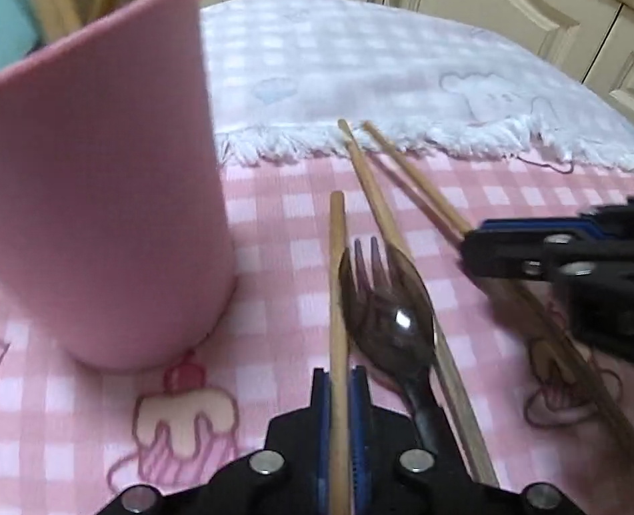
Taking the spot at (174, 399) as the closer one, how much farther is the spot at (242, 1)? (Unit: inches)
6.6 in
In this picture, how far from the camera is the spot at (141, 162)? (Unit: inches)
2.8 in
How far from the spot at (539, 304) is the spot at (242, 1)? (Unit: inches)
12.4 in
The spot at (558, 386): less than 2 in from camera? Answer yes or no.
No
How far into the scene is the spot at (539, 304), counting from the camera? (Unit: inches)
6.0 in
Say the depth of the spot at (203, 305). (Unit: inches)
4.9 in
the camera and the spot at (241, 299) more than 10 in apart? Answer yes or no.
No
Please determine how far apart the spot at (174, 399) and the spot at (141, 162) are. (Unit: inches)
3.3 in
